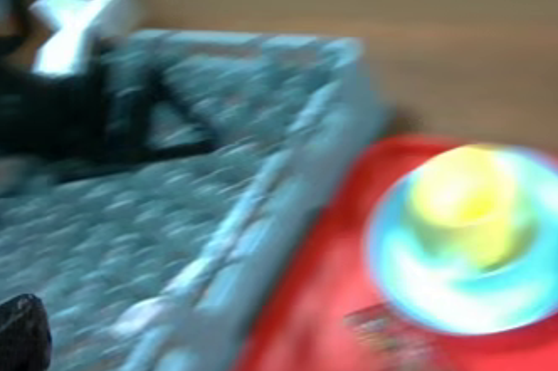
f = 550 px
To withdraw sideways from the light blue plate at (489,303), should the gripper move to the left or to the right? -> left
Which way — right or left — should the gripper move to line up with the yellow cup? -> right
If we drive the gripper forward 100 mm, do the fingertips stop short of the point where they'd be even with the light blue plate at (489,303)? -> Yes
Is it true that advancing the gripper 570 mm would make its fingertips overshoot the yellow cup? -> Yes
